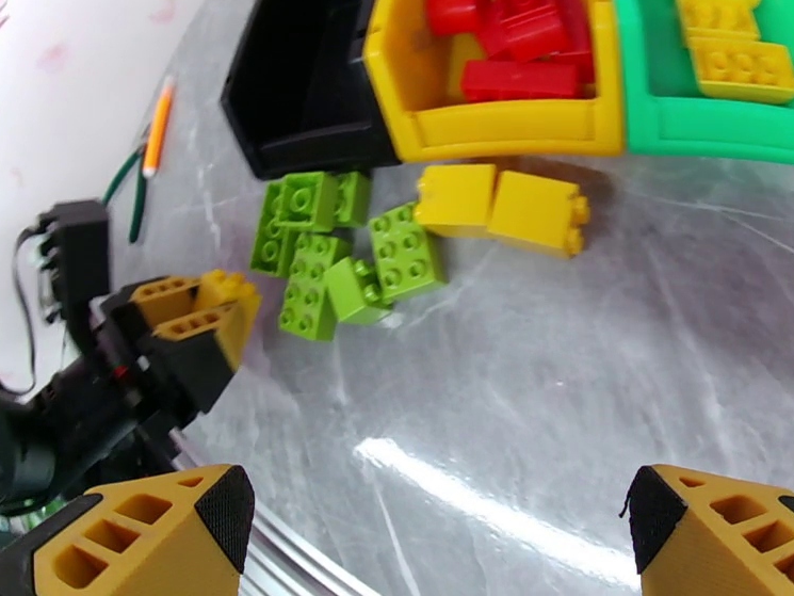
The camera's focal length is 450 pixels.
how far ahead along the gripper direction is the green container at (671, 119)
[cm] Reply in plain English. 13.0cm.
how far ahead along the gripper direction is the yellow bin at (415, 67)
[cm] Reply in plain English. 20.0cm.
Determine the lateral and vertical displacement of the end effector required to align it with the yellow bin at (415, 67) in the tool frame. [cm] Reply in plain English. The gripper should go 1.4cm left and 8.1cm up.
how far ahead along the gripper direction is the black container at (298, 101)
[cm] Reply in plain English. 28.3cm.
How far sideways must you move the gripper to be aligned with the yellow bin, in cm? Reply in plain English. 1.4cm left or so.
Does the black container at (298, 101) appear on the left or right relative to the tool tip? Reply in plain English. Left!
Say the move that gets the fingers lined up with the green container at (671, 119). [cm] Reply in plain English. 10.5cm right and 6.7cm up should do it.
